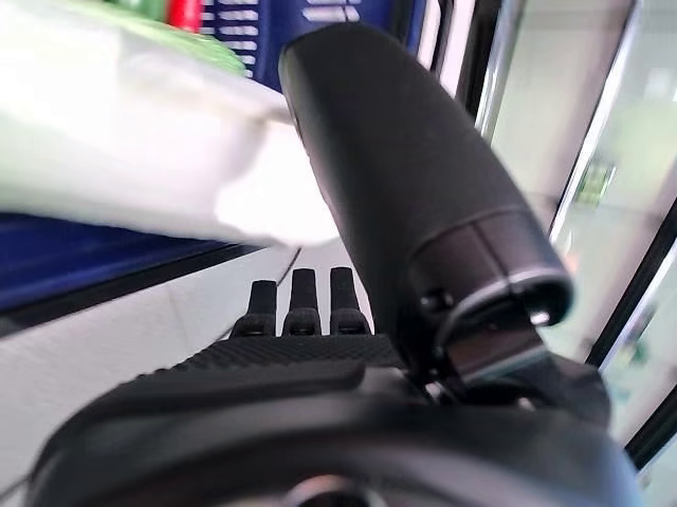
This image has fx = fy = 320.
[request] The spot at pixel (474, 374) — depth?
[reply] 5.3 cm.
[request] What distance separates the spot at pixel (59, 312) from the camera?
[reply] 13.2 cm.
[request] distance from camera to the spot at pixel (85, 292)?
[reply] 13.8 cm.
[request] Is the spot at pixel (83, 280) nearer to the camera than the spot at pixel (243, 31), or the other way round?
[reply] The spot at pixel (83, 280).
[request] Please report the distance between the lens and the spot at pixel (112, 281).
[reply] 14.7 cm.
